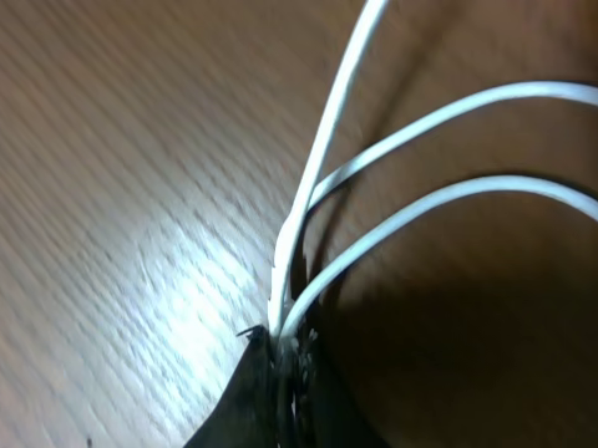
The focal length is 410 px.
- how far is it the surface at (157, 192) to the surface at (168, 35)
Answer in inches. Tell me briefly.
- The distance is about 1.6 in.
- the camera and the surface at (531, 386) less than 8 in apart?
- yes
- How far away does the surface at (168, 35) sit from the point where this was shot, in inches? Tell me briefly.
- The depth is 3.9 in.
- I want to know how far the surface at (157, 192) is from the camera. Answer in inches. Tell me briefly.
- About 4.1 in.
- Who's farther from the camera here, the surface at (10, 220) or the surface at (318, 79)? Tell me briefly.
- Probably the surface at (10, 220).
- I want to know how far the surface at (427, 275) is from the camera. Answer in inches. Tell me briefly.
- Roughly 3.6 in.
